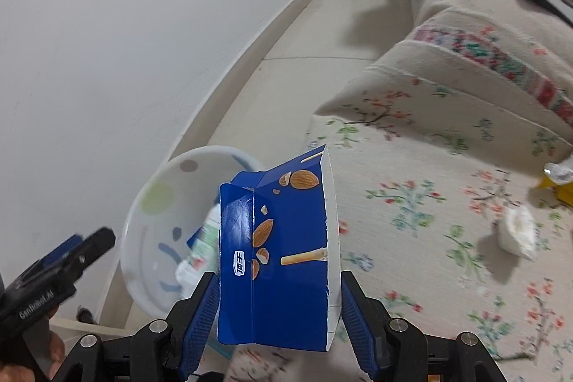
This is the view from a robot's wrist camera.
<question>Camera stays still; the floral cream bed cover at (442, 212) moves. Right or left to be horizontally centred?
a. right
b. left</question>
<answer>b</answer>
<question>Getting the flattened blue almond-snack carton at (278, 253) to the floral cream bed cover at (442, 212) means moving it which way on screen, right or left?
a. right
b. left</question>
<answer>a</answer>
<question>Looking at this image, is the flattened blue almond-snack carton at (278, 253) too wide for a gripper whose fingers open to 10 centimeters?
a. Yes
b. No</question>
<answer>b</answer>
